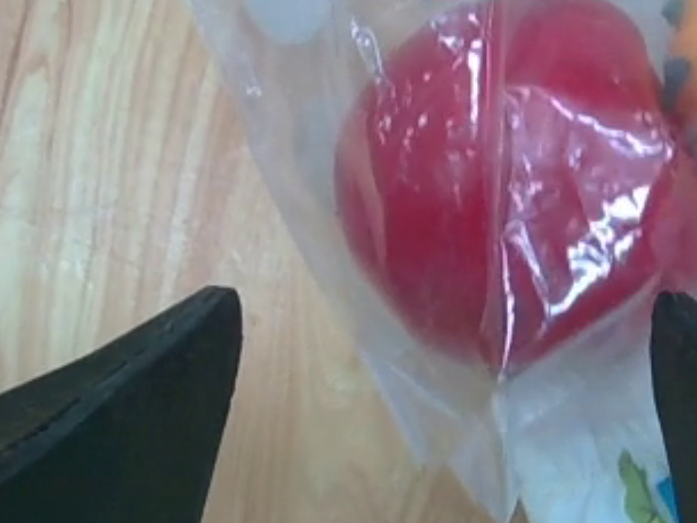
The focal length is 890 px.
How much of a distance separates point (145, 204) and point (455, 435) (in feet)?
0.33

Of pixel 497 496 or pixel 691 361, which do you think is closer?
pixel 691 361

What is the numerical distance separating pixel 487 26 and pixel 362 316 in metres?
0.10

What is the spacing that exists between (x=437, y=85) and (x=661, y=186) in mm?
45

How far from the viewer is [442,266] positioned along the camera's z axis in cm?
16.4

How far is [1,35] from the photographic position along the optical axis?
23.4 cm

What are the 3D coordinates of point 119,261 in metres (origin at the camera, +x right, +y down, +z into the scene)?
(-0.058, 0.000, 0.241)

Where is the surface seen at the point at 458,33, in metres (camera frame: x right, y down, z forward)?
(0.020, -0.043, 0.162)

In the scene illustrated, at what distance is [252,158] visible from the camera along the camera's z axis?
23.2 cm

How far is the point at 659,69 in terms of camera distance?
0.580 feet

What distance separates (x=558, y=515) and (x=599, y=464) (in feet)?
0.05

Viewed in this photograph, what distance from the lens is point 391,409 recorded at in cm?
23.9

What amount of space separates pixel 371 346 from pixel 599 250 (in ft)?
0.30

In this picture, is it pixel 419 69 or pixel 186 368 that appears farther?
pixel 419 69

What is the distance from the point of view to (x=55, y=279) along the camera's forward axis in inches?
9.57

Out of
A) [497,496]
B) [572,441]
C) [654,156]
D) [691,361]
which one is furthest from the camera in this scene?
[497,496]

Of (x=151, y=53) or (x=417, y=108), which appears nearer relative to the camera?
(x=417, y=108)

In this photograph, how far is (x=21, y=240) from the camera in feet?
0.80

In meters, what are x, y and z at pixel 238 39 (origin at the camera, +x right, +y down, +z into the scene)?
(-0.027, -0.056, 0.228)

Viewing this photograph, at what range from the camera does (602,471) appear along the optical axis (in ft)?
0.70

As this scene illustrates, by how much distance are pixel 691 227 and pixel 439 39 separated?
0.06 metres

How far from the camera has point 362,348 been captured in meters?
0.24

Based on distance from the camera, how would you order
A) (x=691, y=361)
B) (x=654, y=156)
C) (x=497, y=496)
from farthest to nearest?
1. (x=497, y=496)
2. (x=654, y=156)
3. (x=691, y=361)
